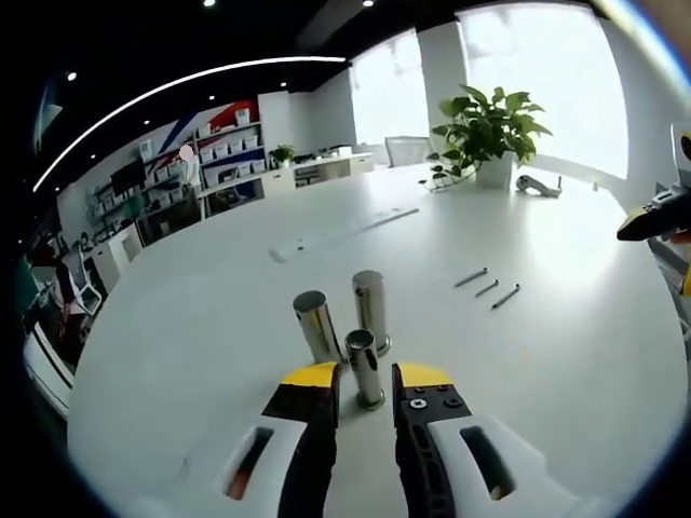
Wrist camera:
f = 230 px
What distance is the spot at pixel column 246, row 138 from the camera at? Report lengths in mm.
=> 4020 millimetres
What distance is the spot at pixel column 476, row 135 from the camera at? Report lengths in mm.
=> 555 millimetres
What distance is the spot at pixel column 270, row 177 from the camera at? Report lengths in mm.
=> 2489 millimetres
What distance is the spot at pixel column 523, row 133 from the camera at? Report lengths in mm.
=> 485 millimetres
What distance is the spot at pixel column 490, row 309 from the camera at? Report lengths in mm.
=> 186 millimetres
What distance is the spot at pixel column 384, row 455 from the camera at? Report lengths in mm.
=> 95 millimetres
